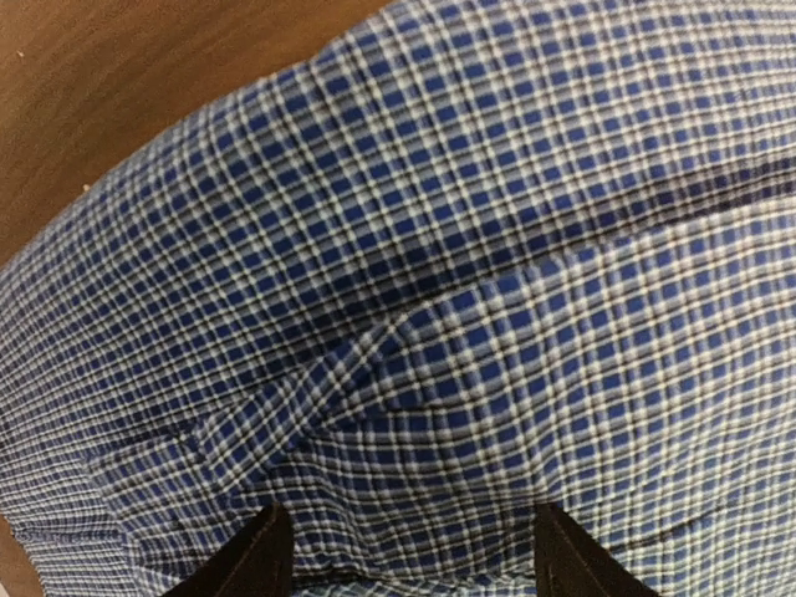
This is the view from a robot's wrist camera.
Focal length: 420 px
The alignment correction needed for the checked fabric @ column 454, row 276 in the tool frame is 0.9 cm to the right and 5.4 cm up.
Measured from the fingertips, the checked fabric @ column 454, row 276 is 6.2 cm away.
